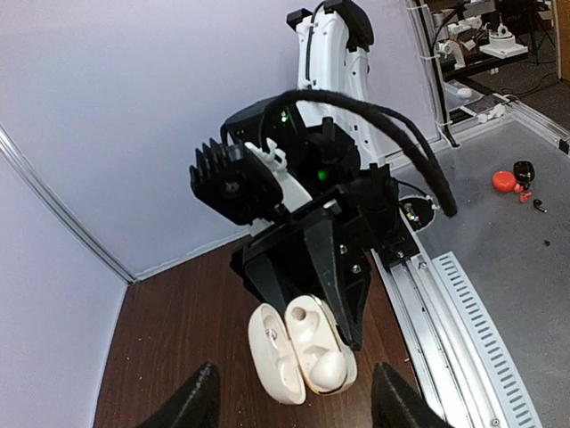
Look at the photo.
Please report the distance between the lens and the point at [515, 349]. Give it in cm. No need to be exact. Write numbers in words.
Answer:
Thirty centimetres.
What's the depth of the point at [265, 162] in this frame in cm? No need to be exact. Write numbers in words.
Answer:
Eighteen centimetres.
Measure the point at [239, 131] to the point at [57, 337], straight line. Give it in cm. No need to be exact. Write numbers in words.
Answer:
Seventy-one centimetres.
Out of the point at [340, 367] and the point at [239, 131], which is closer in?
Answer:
The point at [340, 367].
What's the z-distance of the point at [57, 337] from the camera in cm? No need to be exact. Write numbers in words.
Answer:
Fifty-four centimetres.
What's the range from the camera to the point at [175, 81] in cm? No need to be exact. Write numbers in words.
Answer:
Fifty-five centimetres.
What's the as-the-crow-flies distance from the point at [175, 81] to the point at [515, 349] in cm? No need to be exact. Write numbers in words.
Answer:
Seventy-six centimetres.
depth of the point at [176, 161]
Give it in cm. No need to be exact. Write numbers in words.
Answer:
Sixty-seven centimetres.
